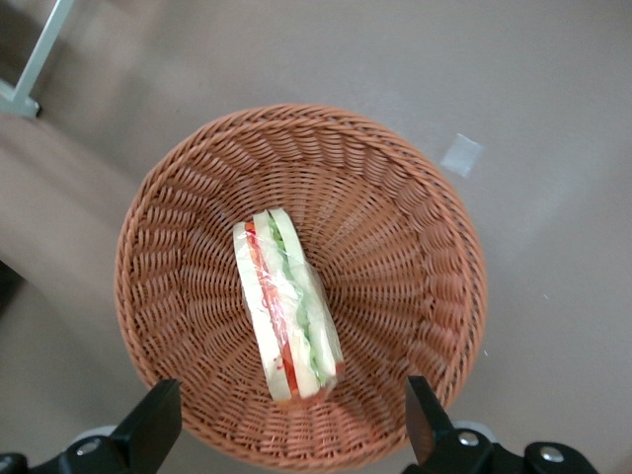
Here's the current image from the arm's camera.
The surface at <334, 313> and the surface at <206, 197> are 0.153 m apart.
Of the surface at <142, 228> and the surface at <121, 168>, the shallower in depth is the surface at <142, 228>.
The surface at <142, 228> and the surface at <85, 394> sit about 0.210 m from each other.
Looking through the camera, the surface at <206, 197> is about 0.337 m away.
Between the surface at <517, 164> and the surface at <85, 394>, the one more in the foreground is the surface at <517, 164>.
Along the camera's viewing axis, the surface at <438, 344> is 0.311 m out.
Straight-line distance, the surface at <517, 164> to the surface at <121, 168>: 0.357 m.
